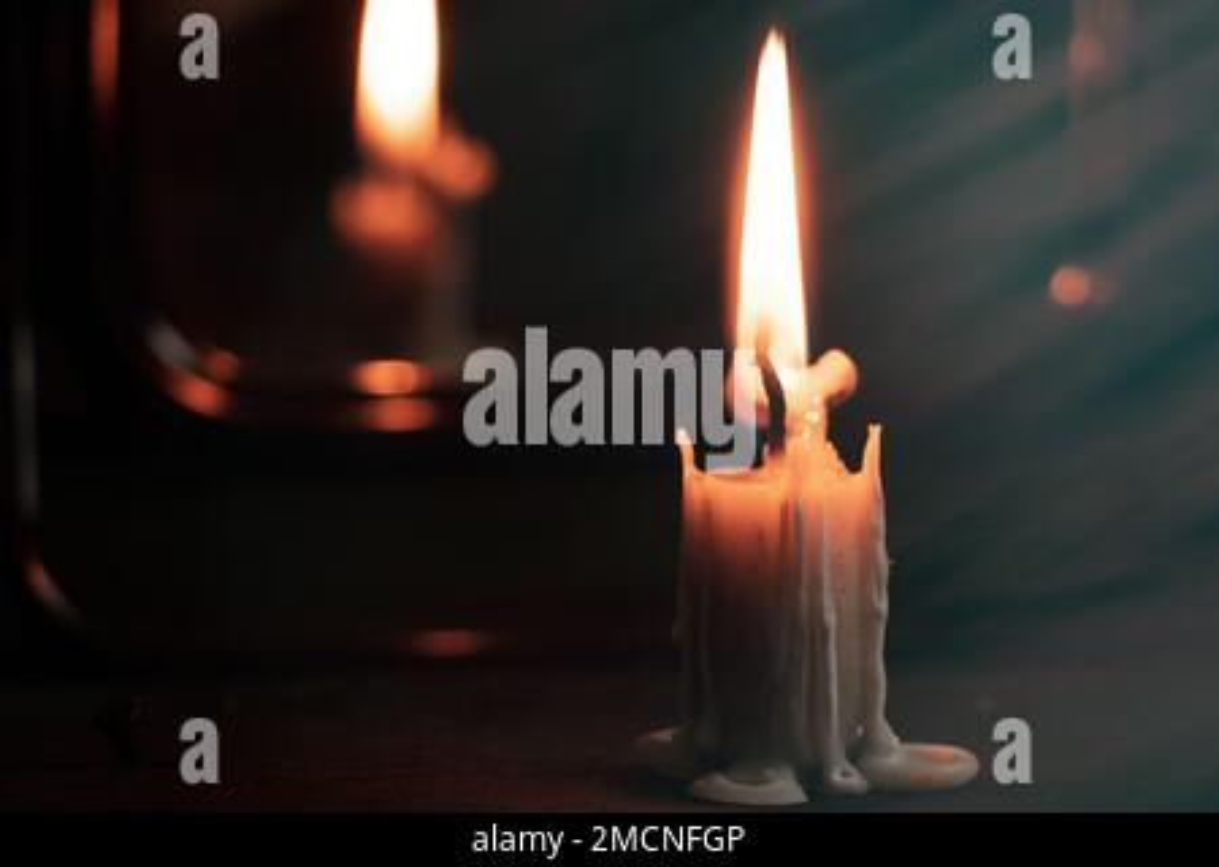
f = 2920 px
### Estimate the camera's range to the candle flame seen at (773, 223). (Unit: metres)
About 0.337 m

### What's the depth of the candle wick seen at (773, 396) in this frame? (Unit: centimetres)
About 33.0 cm

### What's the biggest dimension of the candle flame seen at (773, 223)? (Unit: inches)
About 1.6 in

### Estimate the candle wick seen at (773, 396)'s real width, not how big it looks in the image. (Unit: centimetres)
About 0.2 cm

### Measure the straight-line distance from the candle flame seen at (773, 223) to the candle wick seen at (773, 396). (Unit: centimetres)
About 2.2 cm

